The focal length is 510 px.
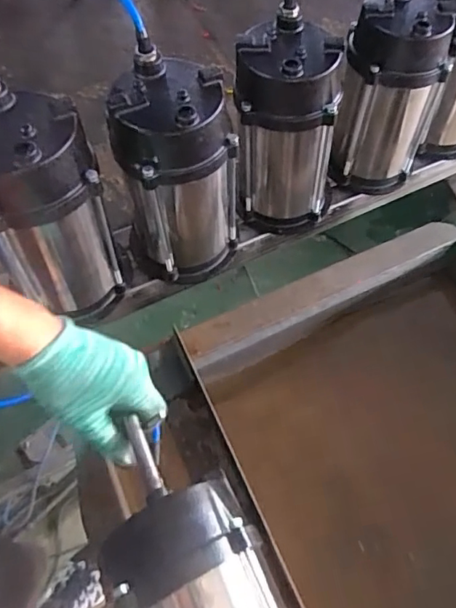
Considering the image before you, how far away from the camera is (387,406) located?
0.766m

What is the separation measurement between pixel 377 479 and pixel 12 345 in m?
0.529

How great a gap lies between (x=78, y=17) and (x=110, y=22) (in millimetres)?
74

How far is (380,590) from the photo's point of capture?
672 millimetres

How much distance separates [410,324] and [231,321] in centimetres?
30.1

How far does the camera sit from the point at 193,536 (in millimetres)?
431

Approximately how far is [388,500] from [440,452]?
0.105m

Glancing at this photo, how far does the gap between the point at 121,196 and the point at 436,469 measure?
0.601 m

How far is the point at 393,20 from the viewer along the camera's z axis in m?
0.545

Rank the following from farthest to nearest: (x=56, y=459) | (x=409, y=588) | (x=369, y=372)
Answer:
(x=56, y=459), (x=369, y=372), (x=409, y=588)

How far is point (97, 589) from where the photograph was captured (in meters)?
1.172

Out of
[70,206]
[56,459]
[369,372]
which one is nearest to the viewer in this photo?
[70,206]

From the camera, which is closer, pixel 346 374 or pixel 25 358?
pixel 25 358

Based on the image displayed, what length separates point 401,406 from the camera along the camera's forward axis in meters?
0.768

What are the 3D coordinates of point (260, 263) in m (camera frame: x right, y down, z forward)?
(0.105, -0.133, 1.600)

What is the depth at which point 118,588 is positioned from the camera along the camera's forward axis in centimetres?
42.4

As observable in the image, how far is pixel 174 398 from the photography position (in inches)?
23.70

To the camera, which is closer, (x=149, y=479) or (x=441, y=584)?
(x=149, y=479)

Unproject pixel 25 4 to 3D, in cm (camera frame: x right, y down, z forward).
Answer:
(-39.4, -58.9, 98.4)

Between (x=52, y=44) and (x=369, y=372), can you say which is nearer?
(x=369, y=372)

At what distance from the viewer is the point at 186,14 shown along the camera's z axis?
964 millimetres

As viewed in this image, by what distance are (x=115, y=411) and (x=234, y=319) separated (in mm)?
214

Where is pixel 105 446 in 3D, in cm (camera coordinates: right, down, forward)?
(-10.3, 12.0, 47.8)
